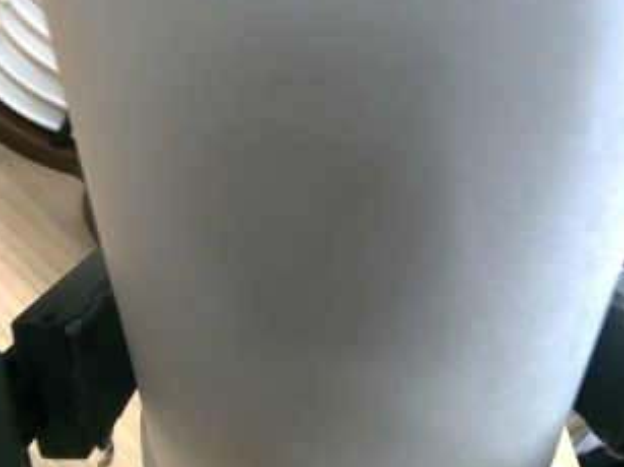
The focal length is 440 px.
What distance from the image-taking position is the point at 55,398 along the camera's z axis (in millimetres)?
64

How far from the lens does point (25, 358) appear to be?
62mm

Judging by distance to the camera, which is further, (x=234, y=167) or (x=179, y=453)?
(x=179, y=453)

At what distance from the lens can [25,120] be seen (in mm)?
223

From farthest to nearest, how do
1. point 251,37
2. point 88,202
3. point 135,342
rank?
point 88,202 → point 135,342 → point 251,37

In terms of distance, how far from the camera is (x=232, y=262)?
48 millimetres

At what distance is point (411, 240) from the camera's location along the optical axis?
4.5cm

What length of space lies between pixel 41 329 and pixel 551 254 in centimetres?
6.6

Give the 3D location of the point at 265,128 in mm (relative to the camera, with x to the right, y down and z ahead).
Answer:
(-4, -10, 41)

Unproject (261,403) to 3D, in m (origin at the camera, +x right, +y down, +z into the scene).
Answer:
(-0.006, 0.022, 0.056)

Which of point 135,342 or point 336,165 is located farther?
point 135,342

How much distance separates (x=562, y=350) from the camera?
0.06 meters

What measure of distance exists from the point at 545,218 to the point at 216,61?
0.117 ft

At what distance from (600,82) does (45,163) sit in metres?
0.25

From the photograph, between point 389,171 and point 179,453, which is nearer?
point 389,171

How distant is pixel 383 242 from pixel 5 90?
250mm

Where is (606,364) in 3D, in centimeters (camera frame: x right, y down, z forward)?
(4.8, 2.1, 7.3)

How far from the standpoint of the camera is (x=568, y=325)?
5.5 centimetres

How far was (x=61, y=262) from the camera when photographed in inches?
7.68

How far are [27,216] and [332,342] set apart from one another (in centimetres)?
20.2

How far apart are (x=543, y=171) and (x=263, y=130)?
0.03 metres

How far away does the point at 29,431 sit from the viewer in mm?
61

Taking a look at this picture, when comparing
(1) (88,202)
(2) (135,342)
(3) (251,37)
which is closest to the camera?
(3) (251,37)
